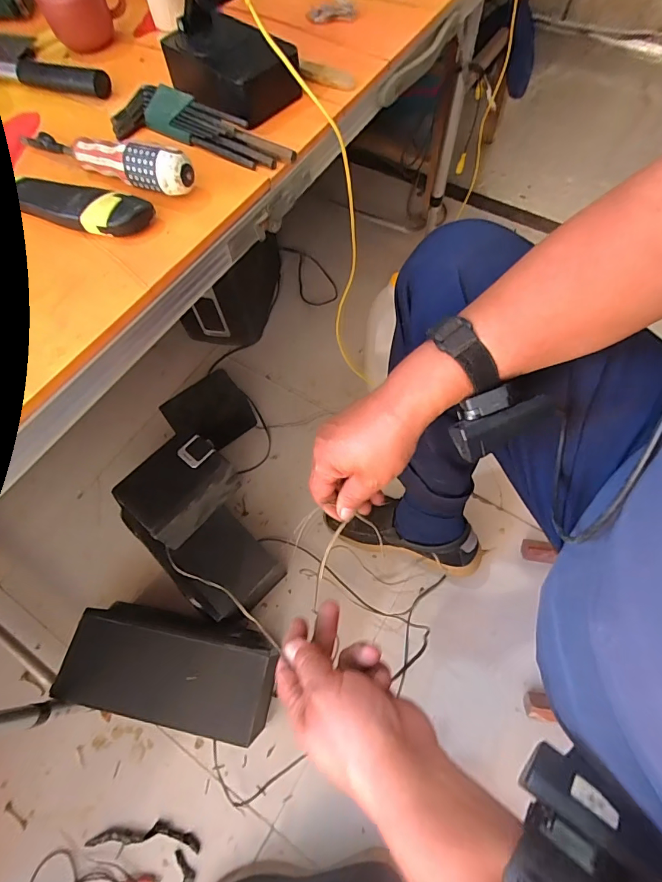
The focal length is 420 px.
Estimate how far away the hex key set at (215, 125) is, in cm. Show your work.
Edges: (111, 118), (296, 159)
True span ≈ 17.0 cm
Span in the image = sqrt((296 - 111)^2 + (159 - 118)^2) = 189 px
Depth = focal length * true span / span in the image = 420 * 17.0 / 189 = 37.8 cm
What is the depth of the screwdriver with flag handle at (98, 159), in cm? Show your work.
Edges: (21, 141), (195, 176)
True span ≈ 14.9 cm
Span in the image = sqrt((195 - 21)^2 + (176 - 141)^2) = 177 px
Depth = focal length * true span / span in the image = 420 * 14.9 / 177 = 35.4 cm
